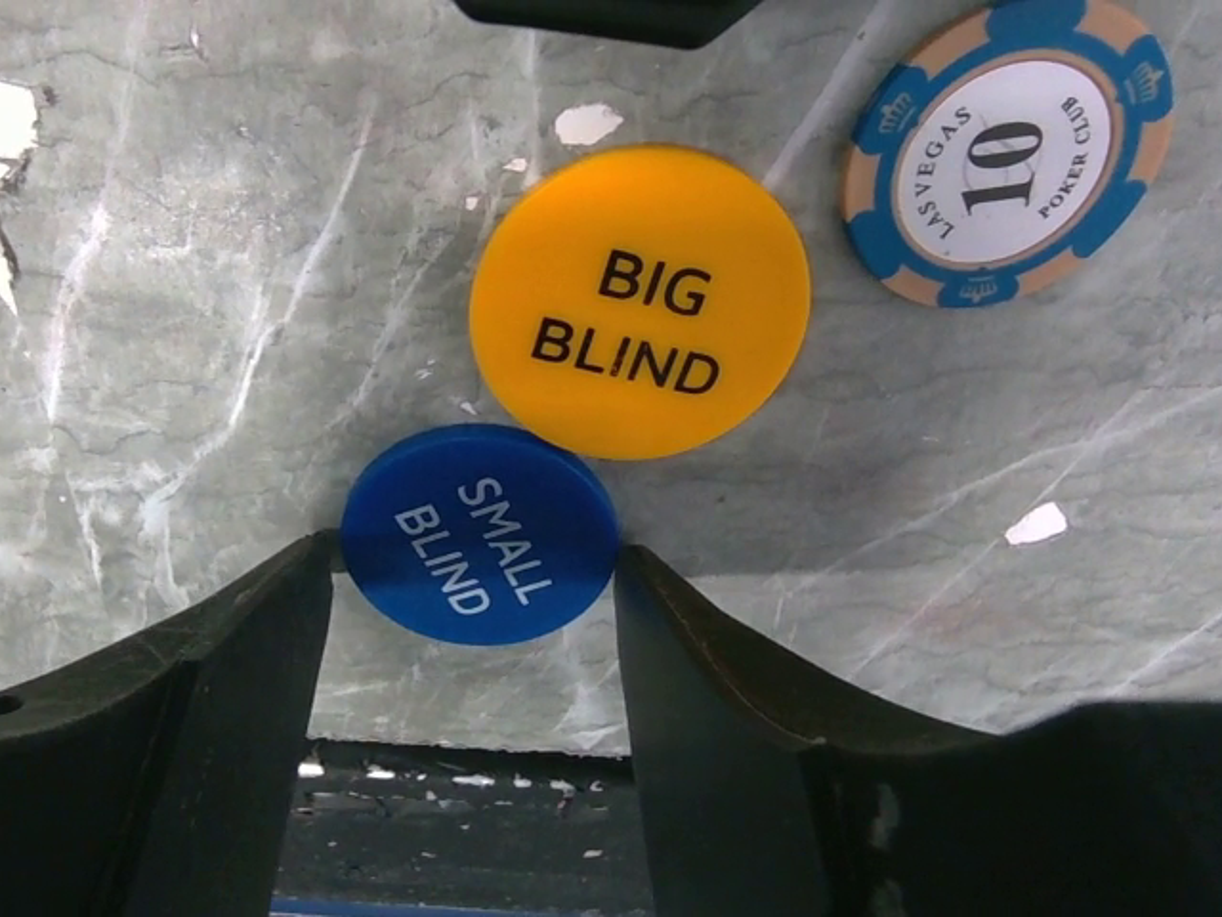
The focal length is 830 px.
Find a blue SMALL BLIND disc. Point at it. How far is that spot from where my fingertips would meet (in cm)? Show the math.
Where the fingertips would meet: at (467, 559), depth ≈ 14.9 cm
Blue SMALL BLIND disc: at (478, 533), depth ≈ 14.3 cm
Forward = object depth − fingertip depth = 14.3 − 14.9 = -0.6 cm
Right of the fingertips ≈ 0.2 cm
Down from the fingertips ≈ -0.5 cm
Distance = √(forward² + right² + down²) = √((-0.6)² + 0.2² + (-0.5)²) = 0.8 cm
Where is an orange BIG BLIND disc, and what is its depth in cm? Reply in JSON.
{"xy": [640, 300], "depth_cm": 11.8}
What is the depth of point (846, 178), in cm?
10.9
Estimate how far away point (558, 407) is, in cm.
12.9
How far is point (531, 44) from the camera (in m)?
0.103
